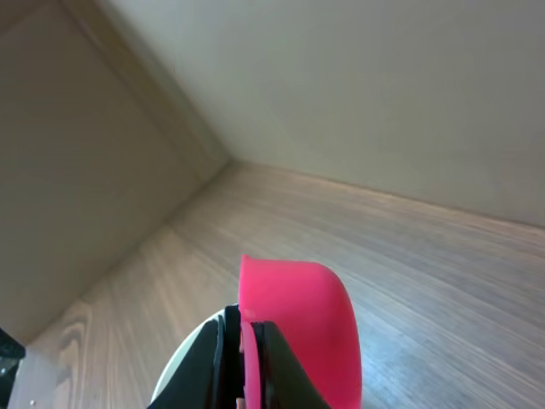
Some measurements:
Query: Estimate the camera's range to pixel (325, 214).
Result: 61.2 centimeters
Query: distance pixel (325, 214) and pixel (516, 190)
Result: 28.4 centimeters
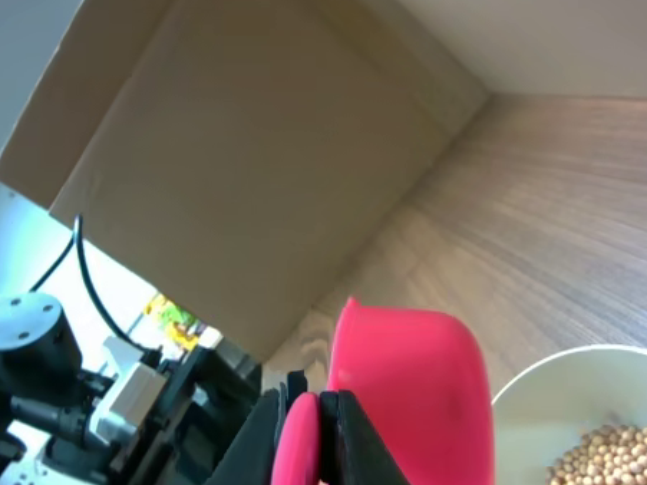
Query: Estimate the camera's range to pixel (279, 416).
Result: 7.9 centimeters
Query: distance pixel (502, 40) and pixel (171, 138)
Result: 62.8 centimeters
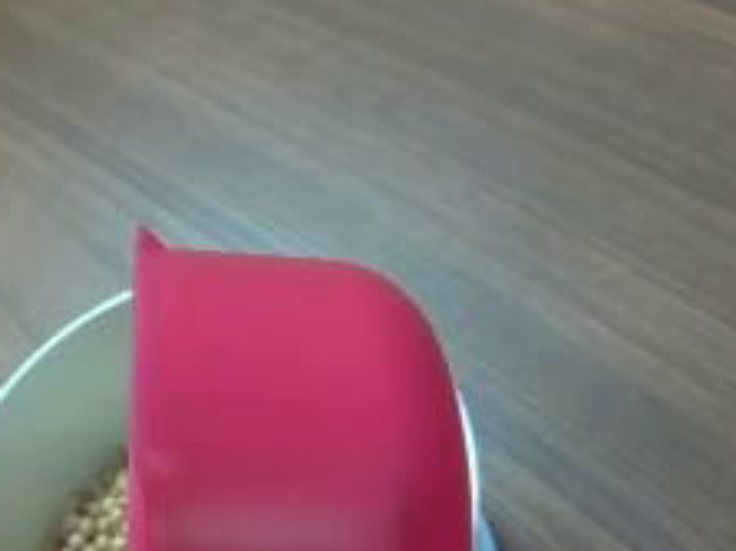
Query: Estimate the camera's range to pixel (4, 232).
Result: 55.2 centimeters
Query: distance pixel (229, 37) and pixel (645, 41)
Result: 22.1 centimeters
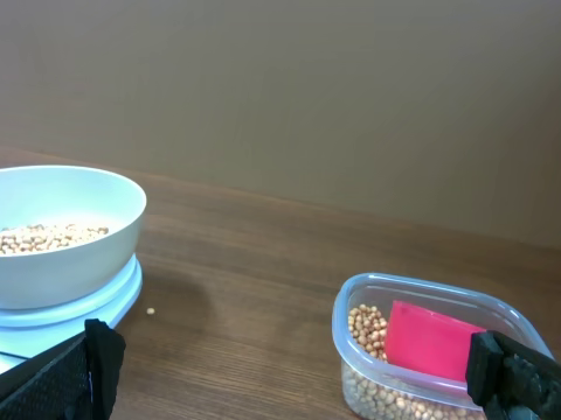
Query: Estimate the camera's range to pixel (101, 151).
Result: 66.5 centimeters
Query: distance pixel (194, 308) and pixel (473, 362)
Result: 31.8 centimeters
